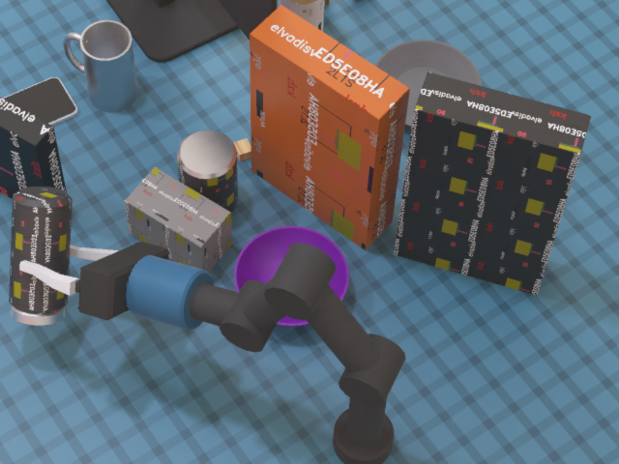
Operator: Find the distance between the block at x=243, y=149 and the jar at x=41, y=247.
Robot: About 0.36 metres
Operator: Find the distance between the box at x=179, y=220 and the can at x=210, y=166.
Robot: About 0.08 metres
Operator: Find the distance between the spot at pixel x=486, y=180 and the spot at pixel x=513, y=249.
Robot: About 0.14 metres
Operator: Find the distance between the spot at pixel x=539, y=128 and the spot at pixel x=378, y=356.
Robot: About 0.31 metres
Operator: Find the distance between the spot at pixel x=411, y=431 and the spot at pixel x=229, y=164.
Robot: About 0.39 metres
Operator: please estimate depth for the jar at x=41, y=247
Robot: About 1.77 metres
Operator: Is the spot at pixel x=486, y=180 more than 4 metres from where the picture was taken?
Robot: No
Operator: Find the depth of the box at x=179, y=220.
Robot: About 1.89 metres
